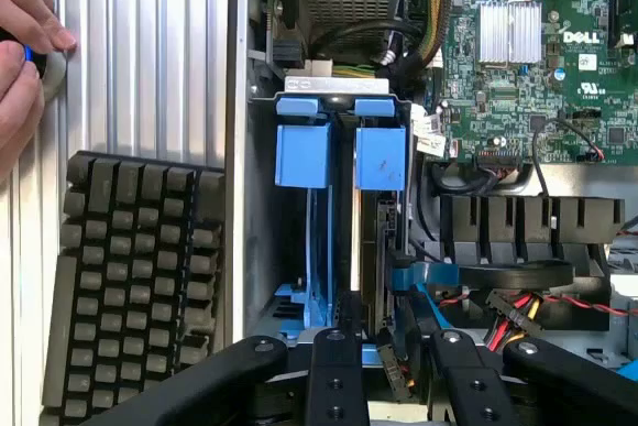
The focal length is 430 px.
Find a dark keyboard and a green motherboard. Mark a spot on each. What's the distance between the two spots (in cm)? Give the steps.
Dark keyboard: pixel (138, 265), depth: about 31.5 cm
Green motherboard: pixel (634, 98), depth: about 31.7 cm
Gap in the image plane: about 38.5 cm
Depth gap = 31.7 - 31.5 = 0.2 cm
Total distance = sqrt(gap in the image plane^2 + depth gap^2) = sqrt(38.5^2 + 0.2^2) = 38.5 cm
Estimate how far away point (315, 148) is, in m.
0.184
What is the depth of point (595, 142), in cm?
31.9
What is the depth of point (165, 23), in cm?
34.8
